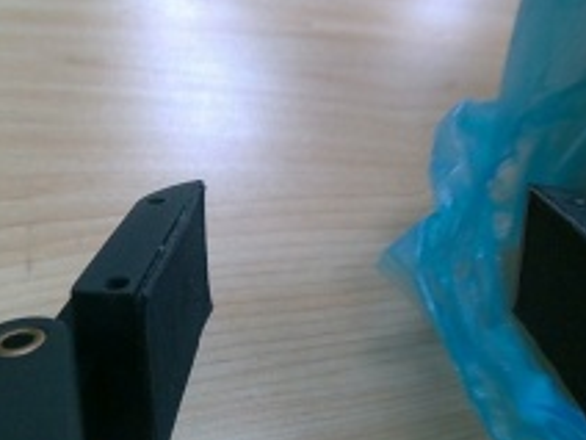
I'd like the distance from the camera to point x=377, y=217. 25.2 centimetres
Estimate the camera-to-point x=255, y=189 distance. 24.9 centimetres
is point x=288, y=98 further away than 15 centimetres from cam yes
